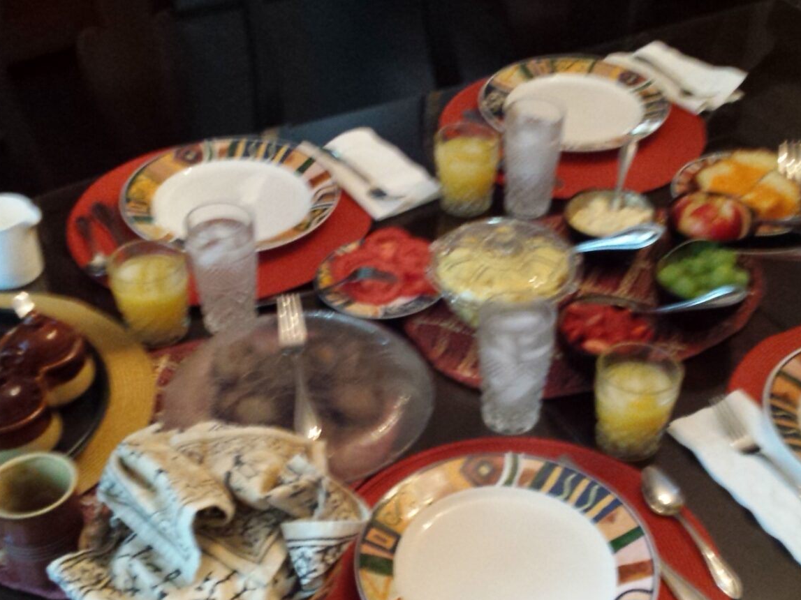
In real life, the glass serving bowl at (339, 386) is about 26 centimetres long.
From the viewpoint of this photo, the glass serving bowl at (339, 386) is 127 centimetres away.
